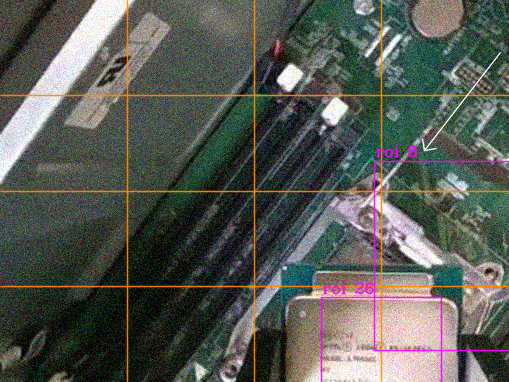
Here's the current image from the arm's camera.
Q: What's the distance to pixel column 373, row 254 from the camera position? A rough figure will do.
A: 0.24 m
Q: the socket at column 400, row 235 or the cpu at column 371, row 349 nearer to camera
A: The cpu
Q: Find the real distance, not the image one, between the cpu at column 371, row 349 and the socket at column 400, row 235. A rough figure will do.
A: 0.10 m
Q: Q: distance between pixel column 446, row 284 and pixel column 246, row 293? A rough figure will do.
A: 0.12 m
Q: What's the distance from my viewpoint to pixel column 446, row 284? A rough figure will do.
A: 0.14 m
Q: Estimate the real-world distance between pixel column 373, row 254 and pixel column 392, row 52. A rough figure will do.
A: 0.08 m
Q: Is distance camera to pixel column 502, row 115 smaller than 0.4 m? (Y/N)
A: Y
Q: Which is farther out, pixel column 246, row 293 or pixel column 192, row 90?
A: Pixel column 246, row 293
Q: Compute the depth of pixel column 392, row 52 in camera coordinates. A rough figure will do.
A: 0.24 m
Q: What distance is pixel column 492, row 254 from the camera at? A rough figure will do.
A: 0.24 m
